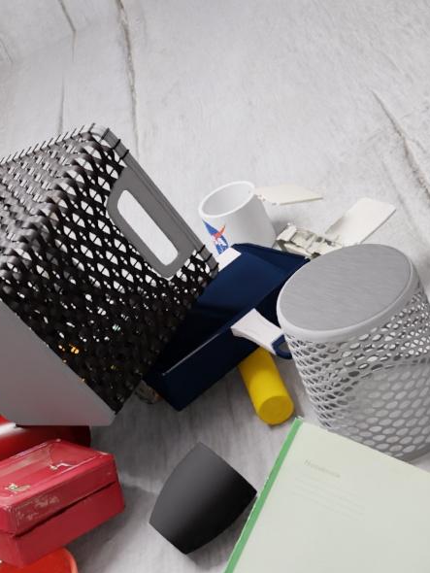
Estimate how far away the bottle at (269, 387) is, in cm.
108.7
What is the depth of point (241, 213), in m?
1.311
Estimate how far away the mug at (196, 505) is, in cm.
96.0
